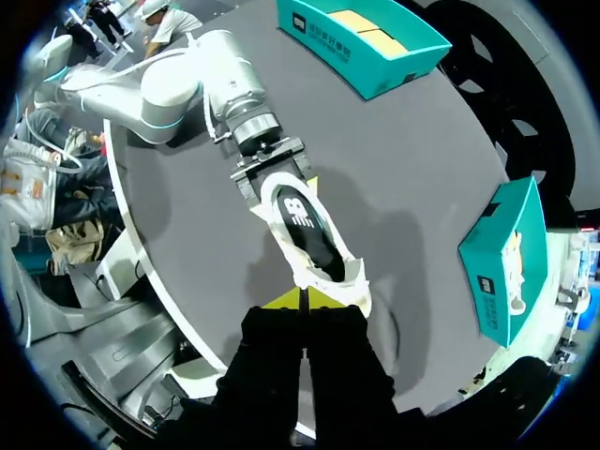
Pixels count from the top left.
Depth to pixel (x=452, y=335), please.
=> 0.355 meters
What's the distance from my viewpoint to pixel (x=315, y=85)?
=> 0.378 meters
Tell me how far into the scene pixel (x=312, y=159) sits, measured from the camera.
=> 0.370 meters
